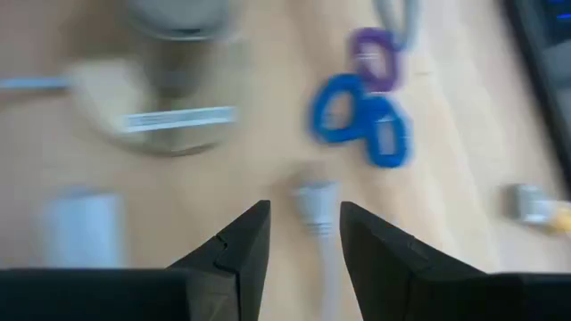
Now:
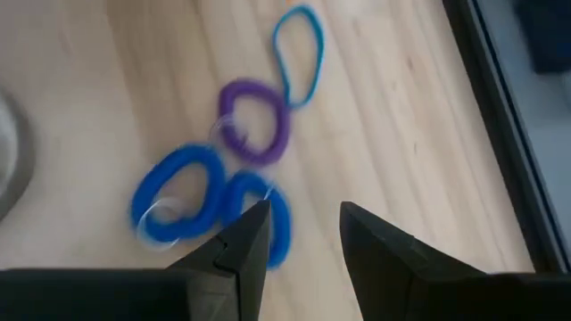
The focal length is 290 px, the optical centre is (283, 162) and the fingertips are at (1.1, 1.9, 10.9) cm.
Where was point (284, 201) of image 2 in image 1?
[402, 120]
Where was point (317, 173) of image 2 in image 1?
[418, 103]
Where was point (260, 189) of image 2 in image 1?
[387, 111]
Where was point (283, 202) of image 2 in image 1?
[401, 120]
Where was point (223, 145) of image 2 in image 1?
[359, 78]
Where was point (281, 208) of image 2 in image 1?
[401, 124]
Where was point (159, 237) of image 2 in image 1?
[328, 138]
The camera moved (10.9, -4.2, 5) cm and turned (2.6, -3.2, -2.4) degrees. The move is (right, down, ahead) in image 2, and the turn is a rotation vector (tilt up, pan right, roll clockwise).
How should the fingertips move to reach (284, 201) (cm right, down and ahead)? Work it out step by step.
Same point in image 1: (402, 120)
Lens distortion: small
Corrected for the turn = (402, 120) rotated by (-2.6, 3.2, 2.4) degrees = (422, 138)
Disparity in x = 422 - 284 = 138 px
Pixels from centre = 422 - 283 = 139 px
Depth = (focal length × move right - pixels from centre × move ahead) / disparity = (290 × 10.9 - 139 × 5) / 138 = (3161 - 695) / 138 = 2466 / 138 = 17.9 cm
Right of the camera = (x - centre x) × depth / focal length = (284 - 283) × 17.9 / 290 = 0.1 cm
Down from the camera = (y - centre y) × depth / focal length = (201 - 162) × 17.9 / 290 = 2.4 cm
Offset = (right, down, depth) - fingertips = (0.1, 2.4, 17.9) - (1.1, 1.9, 10.9) = (-1.0, 0.5, 7.0) cm
Between the fingers? no
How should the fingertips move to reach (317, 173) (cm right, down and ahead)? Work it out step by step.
Same point in image 1: (418, 103)
Lens distortion: small
Corrected for the turn = (418, 103) rotated by (-2.6, 3.2, 2.4) degrees = (439, 121)
Disparity in x = 439 - 317 = 122 px
Pixels from centre = 439 - 283 = 156 px
Depth = (focal length × move right - pixels from centre × move ahead) / disparity = (290 × 10.9 - 156 × 5) / 122 = (3161 - 780) / 122 = 2381 / 122 = 19.5 cm
Right of the camera = (x - centre x) × depth / focal length = (317 - 283) × 19.5 / 290 = 2.3 cm
Down from the camera = (y - centre y) × depth / focal length = (173 - 162) × 19.5 / 290 = 0.7 cm
Offset = (right, down, depth) - fingertips = (2.3, 0.7, 19.5) - (1.1, 1.9, 10.9) = (1.2, -1.2, 8.6) cm
Between the fingers? no
